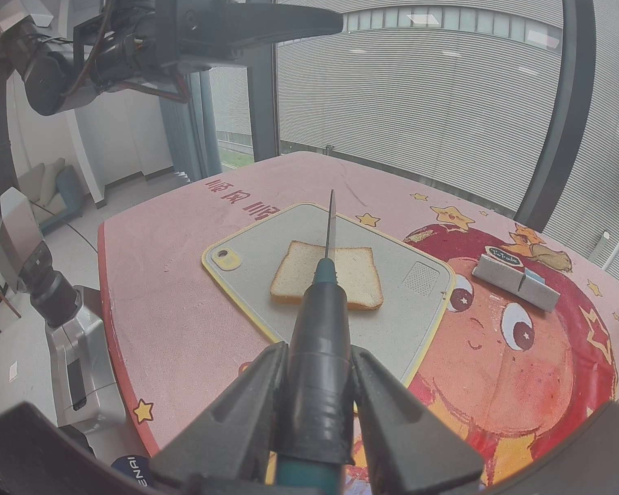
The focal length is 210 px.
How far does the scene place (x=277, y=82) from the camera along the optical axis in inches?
43.86

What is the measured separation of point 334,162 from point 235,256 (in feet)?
1.348

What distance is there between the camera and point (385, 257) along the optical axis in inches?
9.75

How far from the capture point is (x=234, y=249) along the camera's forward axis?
0.260m

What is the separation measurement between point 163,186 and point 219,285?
2887mm

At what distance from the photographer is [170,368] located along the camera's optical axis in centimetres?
14.6

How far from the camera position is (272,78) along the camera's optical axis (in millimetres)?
1081

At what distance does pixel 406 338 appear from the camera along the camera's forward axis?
6.52 inches

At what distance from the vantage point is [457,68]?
50.4 cm

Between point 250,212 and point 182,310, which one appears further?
point 250,212

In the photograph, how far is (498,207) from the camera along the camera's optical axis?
0.639 metres

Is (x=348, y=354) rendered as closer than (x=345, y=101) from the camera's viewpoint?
Yes

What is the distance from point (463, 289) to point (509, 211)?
0.744 m

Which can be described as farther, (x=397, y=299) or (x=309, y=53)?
(x=309, y=53)

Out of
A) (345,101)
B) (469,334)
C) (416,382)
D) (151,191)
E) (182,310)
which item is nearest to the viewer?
(416,382)

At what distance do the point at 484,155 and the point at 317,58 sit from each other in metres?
0.928

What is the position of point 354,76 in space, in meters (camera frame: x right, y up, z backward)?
(0.201, 0.794, -0.793)

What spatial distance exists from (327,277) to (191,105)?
6.501 feet

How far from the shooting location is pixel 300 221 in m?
0.311

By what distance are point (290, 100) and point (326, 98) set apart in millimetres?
284

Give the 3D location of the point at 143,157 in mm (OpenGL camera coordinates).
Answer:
(-2366, 1242, -2391)

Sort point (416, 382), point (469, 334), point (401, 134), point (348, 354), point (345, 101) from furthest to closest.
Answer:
point (345, 101) → point (401, 134) → point (469, 334) → point (416, 382) → point (348, 354)

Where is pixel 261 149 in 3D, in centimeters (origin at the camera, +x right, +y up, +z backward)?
(-32.4, 64.5, -130.2)
